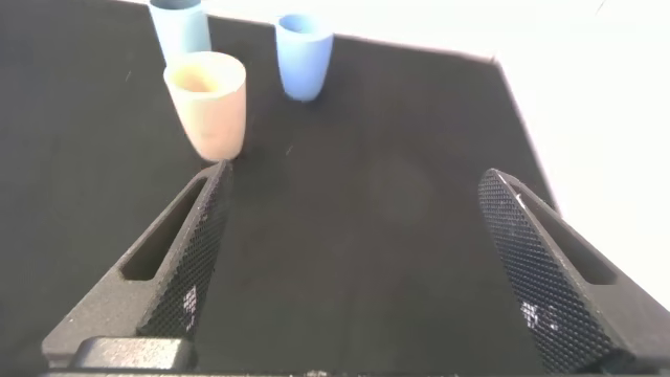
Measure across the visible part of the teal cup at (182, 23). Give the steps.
Physical size ≈ 6.8 cm
Opposite edges: (156, 32), (206, 17)
Size in pixels = √((206 − 156)² + (32 − 17)²) = 52 px
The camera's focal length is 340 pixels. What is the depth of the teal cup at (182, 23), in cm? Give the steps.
Distance = focal length × physical size ÷ size in pixels = 340 × 6.8 ÷ 52 = 44.5 cm
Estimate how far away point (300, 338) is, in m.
0.29
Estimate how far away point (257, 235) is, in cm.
34.9
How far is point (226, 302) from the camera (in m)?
0.30
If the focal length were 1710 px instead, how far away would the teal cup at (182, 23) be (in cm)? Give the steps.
Distance = focal length × physical size ÷ size in pixels = 1710 × 6.8 ÷ 52 = 223.6 cm
